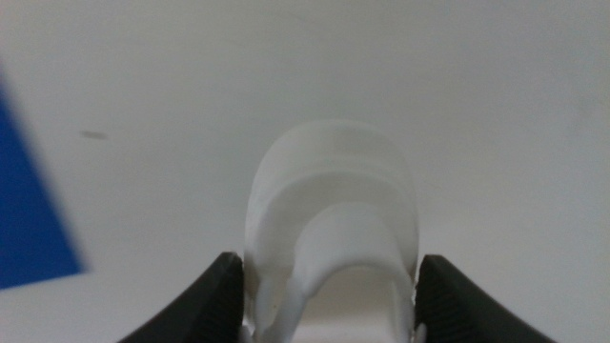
pixel (464, 132) distance to camera (mm): 193
range to pixel (330, 132) (mm): 189
range to pixel (37, 192) (mm): 192
distance camera to pixel (284, 318) (mm): 105
range to pixel (511, 128) (mm): 194
direct distance pixel (138, 116)–pixel (511, 128) (mm): 164
